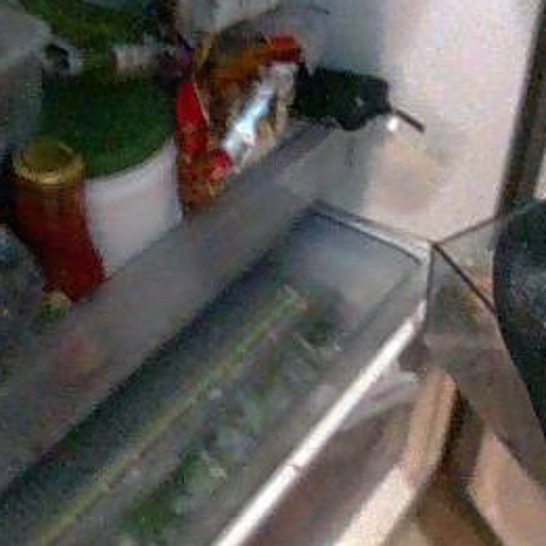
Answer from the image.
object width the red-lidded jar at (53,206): 0.04 meters
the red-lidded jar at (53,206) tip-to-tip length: 0.09 meters
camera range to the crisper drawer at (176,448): 0.56 meters
